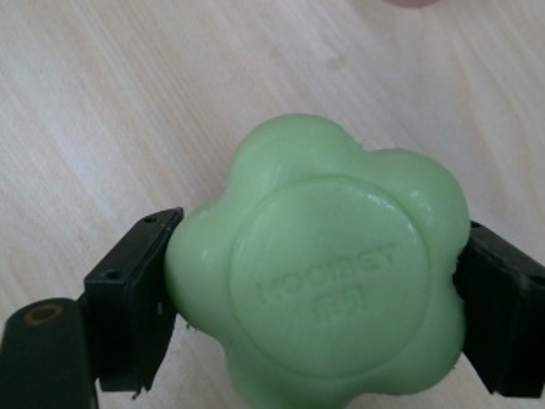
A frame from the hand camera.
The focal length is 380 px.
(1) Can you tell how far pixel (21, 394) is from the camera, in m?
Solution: 0.048 metres
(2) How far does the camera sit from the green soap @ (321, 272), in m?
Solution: 0.068 metres
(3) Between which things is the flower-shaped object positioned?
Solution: The flower-shaped object is between the two fingers of the gripper.
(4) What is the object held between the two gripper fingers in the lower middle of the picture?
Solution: It appears to be a flower-shaped bar of soap with embossed lettering.
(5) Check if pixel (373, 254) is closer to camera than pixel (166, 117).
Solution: yes
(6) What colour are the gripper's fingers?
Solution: Black.
